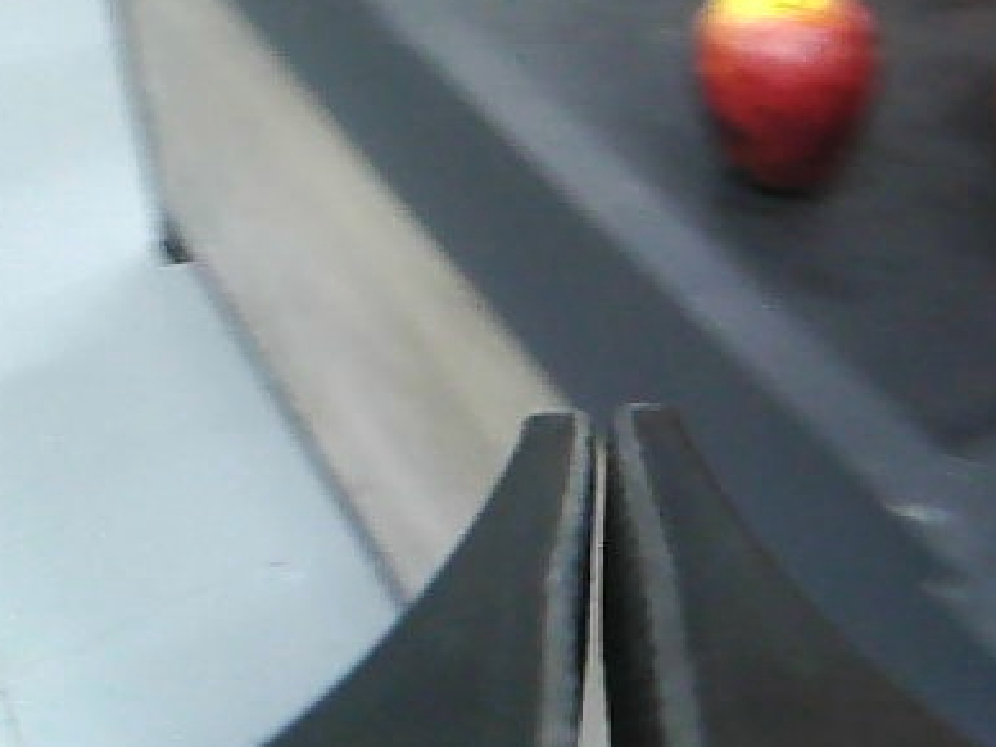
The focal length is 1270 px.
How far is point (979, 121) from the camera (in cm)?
59.8
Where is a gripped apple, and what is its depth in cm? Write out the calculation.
Location: (789, 62)
Edges: (699, 82), (876, 82)
Apparent size = 876 - 699 = 177 px
True size ~ 7.1 cm
Depth = focal length * true size / apparent size = 1270 * 7.1 / 177 = 50.9 cm
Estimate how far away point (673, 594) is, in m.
0.08
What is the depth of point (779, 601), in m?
0.08
